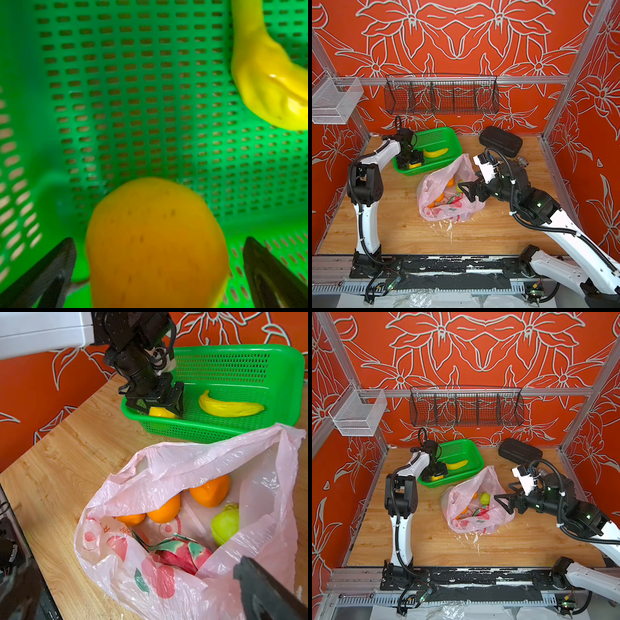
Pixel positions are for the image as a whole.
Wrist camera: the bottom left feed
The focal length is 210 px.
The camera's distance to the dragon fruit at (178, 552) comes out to 31.3cm.
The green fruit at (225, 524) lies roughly 28.3cm from the fingertips.
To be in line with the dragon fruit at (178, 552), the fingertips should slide 6.0cm to the right.
